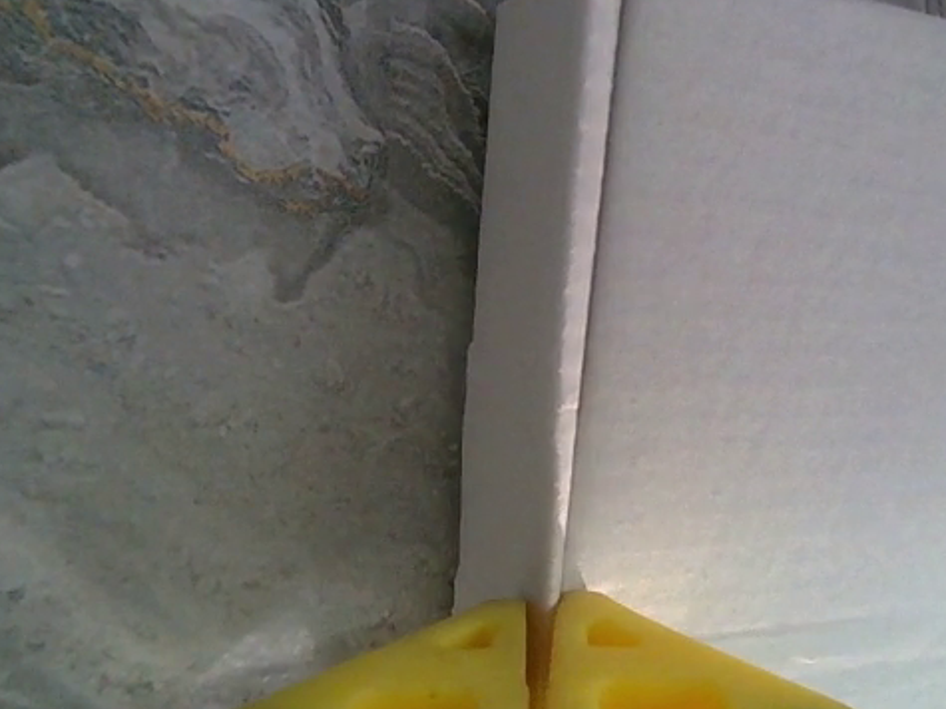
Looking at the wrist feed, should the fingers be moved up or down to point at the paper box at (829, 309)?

up

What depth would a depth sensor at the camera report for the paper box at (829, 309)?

~10.7 centimetres

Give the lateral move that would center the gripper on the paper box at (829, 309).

4.1 centimetres right

